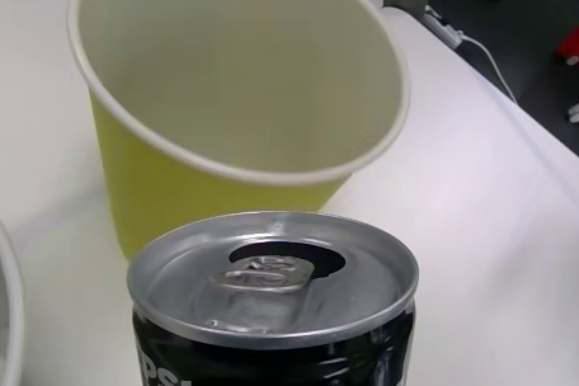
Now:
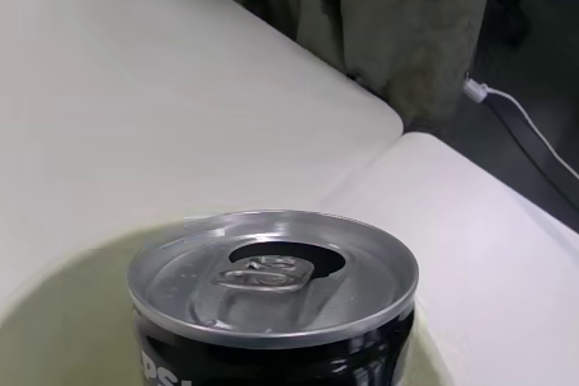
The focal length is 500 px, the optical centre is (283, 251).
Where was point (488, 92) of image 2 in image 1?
[463, 38]
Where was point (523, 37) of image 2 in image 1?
out of view
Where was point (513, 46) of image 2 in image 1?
[492, 0]
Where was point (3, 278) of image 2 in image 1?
[44, 59]
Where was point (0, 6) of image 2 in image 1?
out of view
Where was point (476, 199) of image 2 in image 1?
[437, 69]
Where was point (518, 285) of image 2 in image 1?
[462, 134]
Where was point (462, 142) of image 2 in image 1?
hidden
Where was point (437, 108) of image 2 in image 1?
out of view
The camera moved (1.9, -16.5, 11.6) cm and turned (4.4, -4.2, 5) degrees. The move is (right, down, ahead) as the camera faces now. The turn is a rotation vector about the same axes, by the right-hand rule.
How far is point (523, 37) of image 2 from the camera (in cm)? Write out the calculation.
Same point in image 1: out of view, so can't triangulate
Estimated depth ≈ 217.9 cm
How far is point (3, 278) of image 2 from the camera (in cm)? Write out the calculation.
Same point in image 1: (44, 59)
Lens distortion: small
With the camera's turn undone = (44, 59) rotated by (-4.4, 4.2, -5) degrees = (79, 126)
Parallax in y = 126 − 278 = -152 px
Pixels from centre = 126 − 251 = -125 px
Depth = (focal length × move down − pixels from centre × move ahead) ÷ parallax = (500 × (-16.5) − (-125) × 11.6) ÷ (-152) = (-8250 − (-1450)) ÷ (-152) = -6800 ÷ (-152) = 44.7 cm
